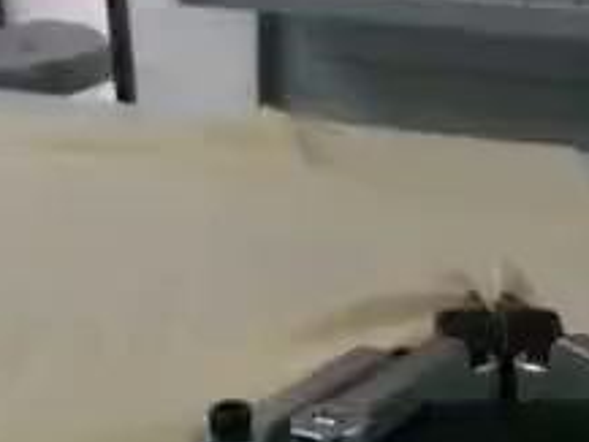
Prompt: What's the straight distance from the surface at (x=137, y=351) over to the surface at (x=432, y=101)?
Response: 113.8 cm

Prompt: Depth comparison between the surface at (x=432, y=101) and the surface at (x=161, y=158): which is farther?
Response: the surface at (x=432, y=101)

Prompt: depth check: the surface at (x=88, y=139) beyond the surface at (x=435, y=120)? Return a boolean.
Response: false

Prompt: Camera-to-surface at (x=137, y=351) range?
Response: 33.9 cm

